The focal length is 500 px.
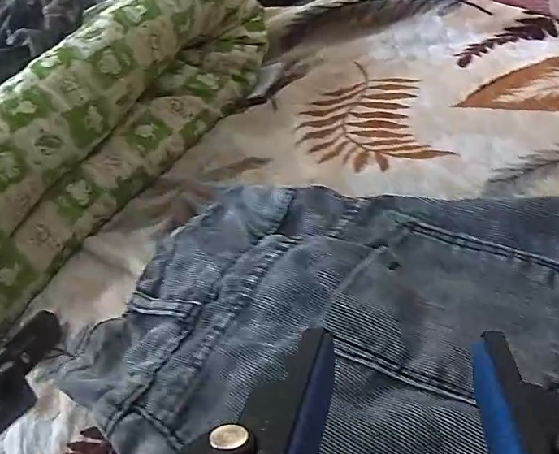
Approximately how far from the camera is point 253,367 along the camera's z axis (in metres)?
0.214

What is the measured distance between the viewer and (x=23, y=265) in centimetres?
38.4

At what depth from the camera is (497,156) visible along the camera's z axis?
0.342m

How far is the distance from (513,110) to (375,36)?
8.81 inches

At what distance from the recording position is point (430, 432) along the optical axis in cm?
17.5

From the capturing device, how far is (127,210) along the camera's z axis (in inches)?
17.79

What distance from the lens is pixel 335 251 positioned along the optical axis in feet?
0.822

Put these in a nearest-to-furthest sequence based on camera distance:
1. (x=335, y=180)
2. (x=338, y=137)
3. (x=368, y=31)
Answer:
(x=335, y=180) < (x=338, y=137) < (x=368, y=31)

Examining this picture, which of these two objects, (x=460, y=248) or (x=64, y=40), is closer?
(x=460, y=248)

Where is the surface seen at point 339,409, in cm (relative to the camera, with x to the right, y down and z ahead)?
(2.1, 7.2, 18.8)

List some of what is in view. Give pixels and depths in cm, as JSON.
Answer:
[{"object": "jeans", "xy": [471, 290], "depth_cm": 23.2}]

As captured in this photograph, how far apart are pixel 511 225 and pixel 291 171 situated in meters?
0.195

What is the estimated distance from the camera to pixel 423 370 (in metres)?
0.194

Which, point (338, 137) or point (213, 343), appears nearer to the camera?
point (213, 343)

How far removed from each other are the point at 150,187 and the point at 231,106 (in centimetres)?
13.2

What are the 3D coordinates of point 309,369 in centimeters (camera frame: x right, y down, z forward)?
(0.6, 3.0, 10.2)

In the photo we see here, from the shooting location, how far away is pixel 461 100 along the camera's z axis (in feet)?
1.369

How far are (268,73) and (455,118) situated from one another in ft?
0.802
